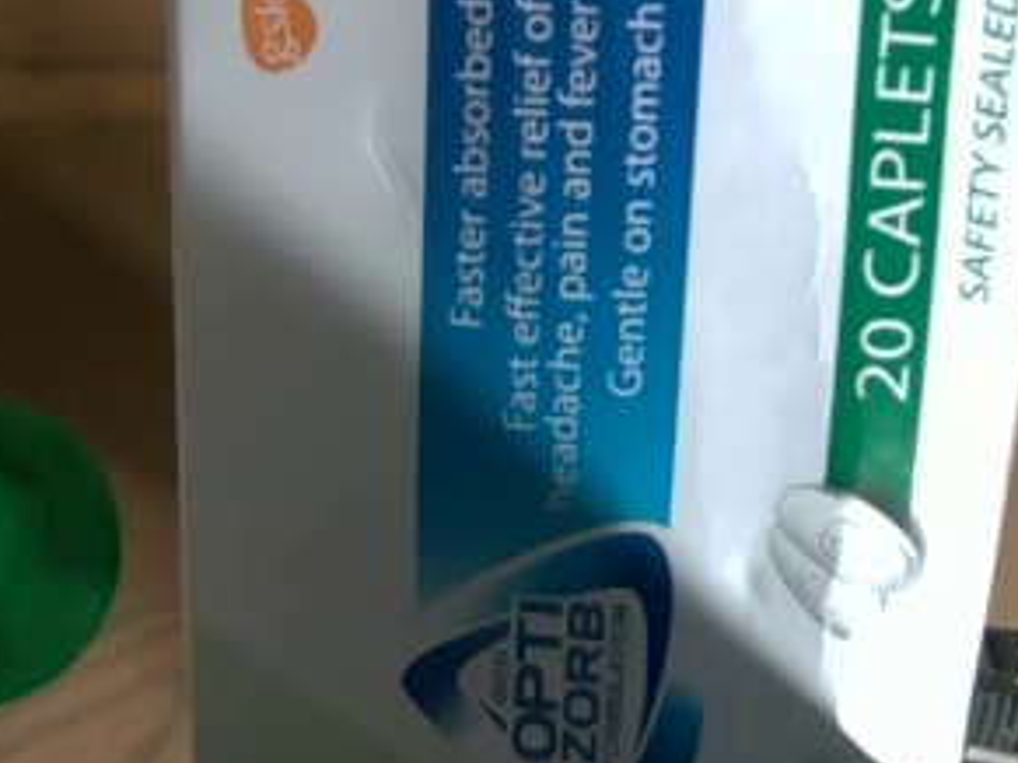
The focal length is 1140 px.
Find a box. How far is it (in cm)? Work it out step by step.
Position in the image: (617, 145)
Edges: (181, 432), (998, 525)
Span in pixels = √((998 - 181)² + (525 - 432)²) = 822 px
Real span ≈ 5.1 cm
Distance = focal length · real span / span in pixels = 1140 · 5.1 / 822 = 7.1 cm
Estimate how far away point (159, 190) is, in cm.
38.1
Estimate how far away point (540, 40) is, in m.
0.065
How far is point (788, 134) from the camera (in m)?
0.066
